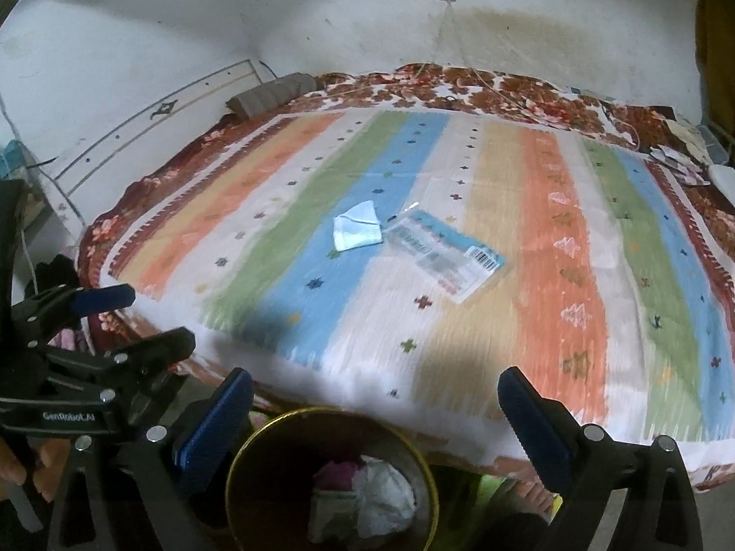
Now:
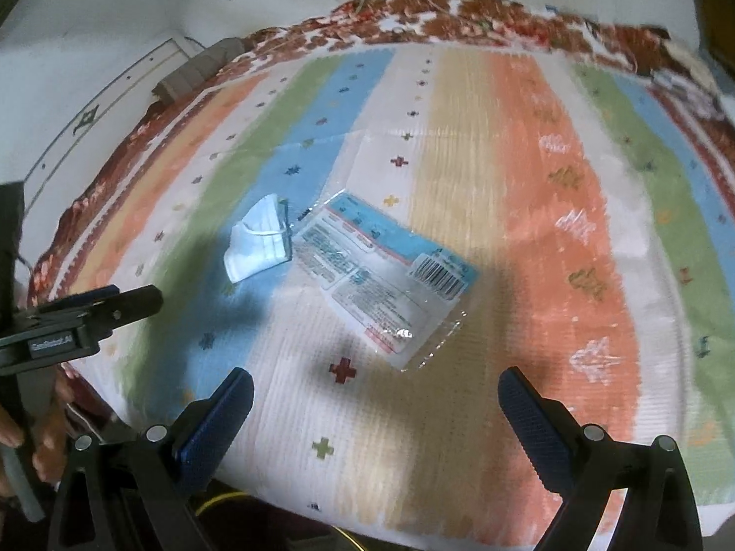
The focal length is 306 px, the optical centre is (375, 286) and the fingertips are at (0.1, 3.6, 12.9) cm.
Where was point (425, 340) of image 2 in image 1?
[474, 290]
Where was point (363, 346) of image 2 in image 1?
[436, 289]
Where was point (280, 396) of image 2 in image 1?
[379, 314]
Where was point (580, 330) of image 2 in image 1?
[567, 298]
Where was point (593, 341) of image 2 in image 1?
[575, 305]
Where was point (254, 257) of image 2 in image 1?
[358, 236]
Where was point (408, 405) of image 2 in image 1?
[464, 323]
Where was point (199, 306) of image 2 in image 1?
[305, 263]
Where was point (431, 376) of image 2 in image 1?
[478, 309]
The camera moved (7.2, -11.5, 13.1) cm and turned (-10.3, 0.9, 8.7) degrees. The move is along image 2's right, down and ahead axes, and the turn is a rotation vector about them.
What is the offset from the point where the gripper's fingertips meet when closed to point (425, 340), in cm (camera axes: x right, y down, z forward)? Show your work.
Same point in image 1: (474, 290)
Lens distortion: small
Without the rotation = (474, 290) rotated by (10.3, -0.9, -8.7) degrees = (466, 220)
Parallax in y = 220 - 340 = -120 px
Pixels from centre = 220 - 286 = -66 px
Depth = (focal length * move down - pixels from centre * move ahead) / parallax = (306 * (-11.5) - (-66) * 13.1) / (-120) = (-3519 - (-864.6)) / (-120) = -2654.4 / (-120) = 22.1 cm
Right of the camera = (x - centre x) * depth / focal length = (425 - 375) * 22.1 / 306 = 3.6 cm
Down from the camera = (y - centre y) * depth / focal length = (340 - 286) * 22.1 / 306 = 3.9 cm
Offset = (right, down, depth) - fingertips = (3.6, 3.9, 22.1) - (0.1, 3.6, 12.9) = (3.5, 0.3, 9.2) cm
Between the fingers? no
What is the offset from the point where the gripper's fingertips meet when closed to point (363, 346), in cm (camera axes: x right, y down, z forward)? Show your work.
Same point in image 1: (436, 289)
Lens distortion: small
Without the rotation = (436, 289) rotated by (10.3, -0.9, -8.7) degrees = (428, 225)
Parallax in y = 225 - 346 = -121 px
Pixels from centre = 225 - 286 = -61 px
Depth = (focal length * move down - pixels from centre * move ahead) / parallax = (306 * (-11.5) - (-61) * 13.1) / (-121) = (-3519 - (-799.1)) / (-121) = -2719.9 / (-121) = 22.5 cm
Right of the camera = (x - centre x) * depth / focal length = (363 - 375) * 22.5 / 306 = -0.9 cm
Down from the camera = (y - centre y) * depth / focal length = (346 - 286) * 22.5 / 306 = 4.4 cm
Offset = (right, down, depth) - fingertips = (-0.9, 4.4, 22.5) - (0.1, 3.6, 12.9) = (-1.0, 0.8, 9.6) cm
Between the fingers? no
